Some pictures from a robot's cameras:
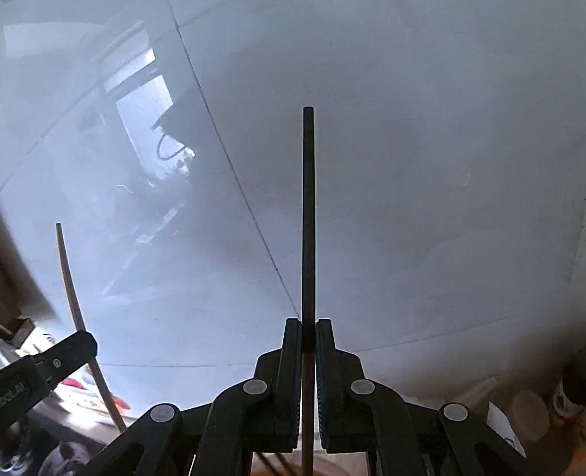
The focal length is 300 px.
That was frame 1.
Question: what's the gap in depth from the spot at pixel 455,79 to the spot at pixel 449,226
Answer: 5.4 cm.

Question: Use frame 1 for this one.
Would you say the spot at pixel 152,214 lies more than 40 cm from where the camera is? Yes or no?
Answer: No.

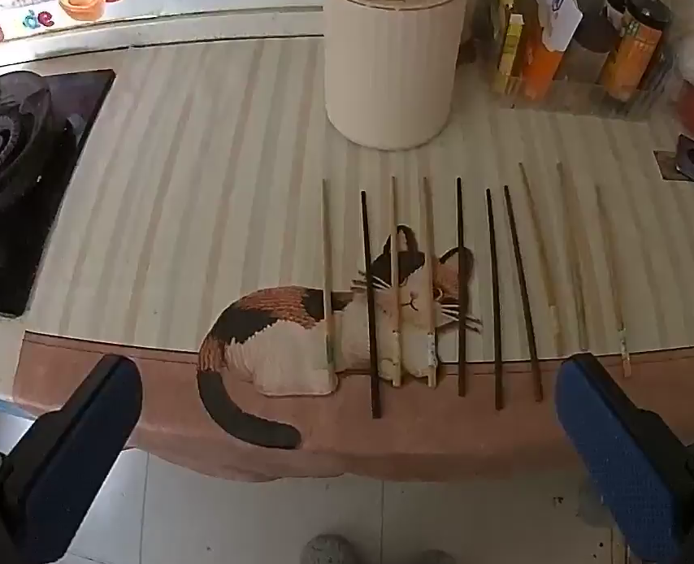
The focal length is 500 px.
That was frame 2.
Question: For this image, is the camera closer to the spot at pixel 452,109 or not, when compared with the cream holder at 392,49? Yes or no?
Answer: No.

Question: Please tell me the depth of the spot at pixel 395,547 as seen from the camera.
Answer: 105.0 cm.

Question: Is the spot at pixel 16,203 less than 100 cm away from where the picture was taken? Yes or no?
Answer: Yes.

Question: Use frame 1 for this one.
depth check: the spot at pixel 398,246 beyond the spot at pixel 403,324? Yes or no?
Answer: No.

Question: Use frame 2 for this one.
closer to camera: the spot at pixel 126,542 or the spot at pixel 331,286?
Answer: The spot at pixel 331,286.

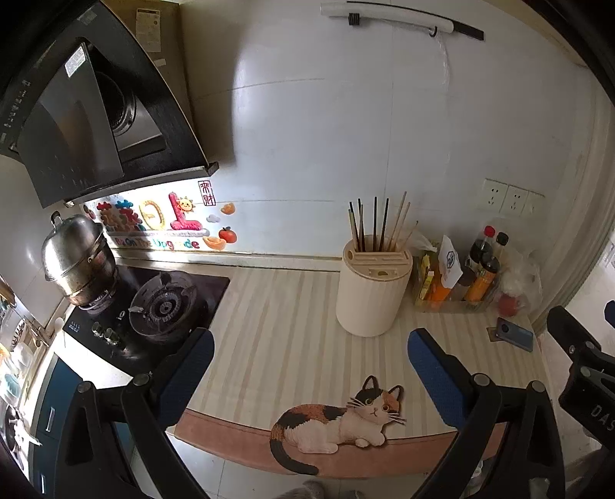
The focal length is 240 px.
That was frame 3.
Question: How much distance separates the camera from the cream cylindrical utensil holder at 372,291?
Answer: 42.0 cm.

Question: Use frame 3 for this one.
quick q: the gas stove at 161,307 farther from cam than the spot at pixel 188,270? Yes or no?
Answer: No.

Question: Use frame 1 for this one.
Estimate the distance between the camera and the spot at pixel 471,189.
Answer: 19.5 cm.

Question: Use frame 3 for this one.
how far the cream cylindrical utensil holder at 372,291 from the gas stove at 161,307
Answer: 58.1 cm.

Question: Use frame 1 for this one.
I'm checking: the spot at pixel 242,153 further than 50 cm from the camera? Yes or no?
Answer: No.

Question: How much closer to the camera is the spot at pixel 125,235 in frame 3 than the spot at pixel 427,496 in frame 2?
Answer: 37.0 cm.

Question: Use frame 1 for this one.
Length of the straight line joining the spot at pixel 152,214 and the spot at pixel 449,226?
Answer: 25.1 cm.

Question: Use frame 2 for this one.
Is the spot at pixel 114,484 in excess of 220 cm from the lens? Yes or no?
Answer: No.

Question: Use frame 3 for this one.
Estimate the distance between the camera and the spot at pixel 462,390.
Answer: 6.4 cm.

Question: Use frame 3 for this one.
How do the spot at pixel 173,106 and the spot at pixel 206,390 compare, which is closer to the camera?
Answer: The spot at pixel 173,106.

